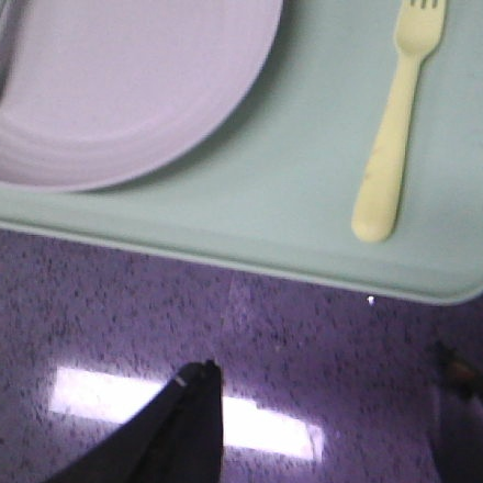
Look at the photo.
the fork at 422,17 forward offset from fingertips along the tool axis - 0.23 meters
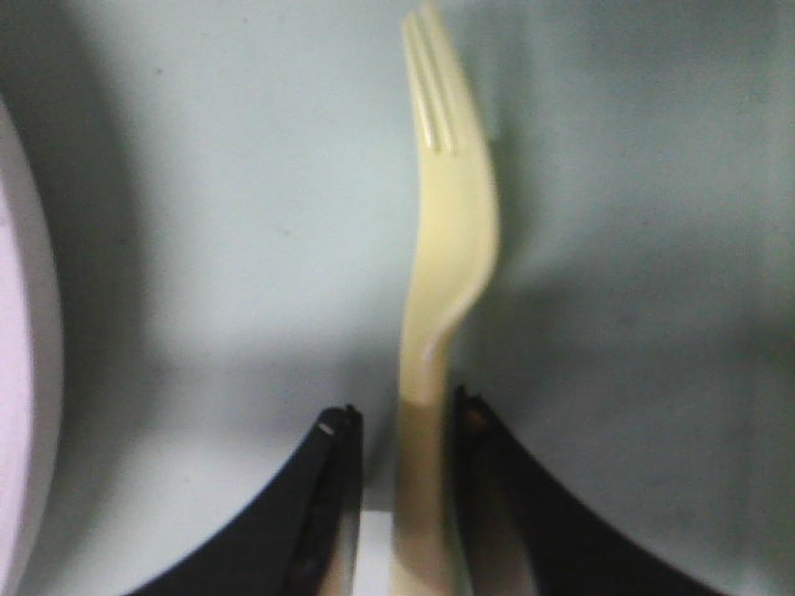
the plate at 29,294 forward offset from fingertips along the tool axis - 0.01 meters
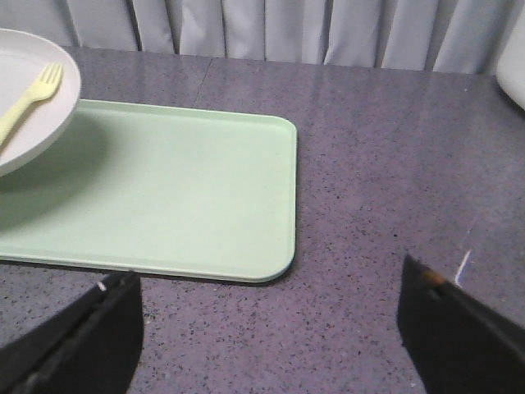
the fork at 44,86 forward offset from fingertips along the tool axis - 0.33 meters
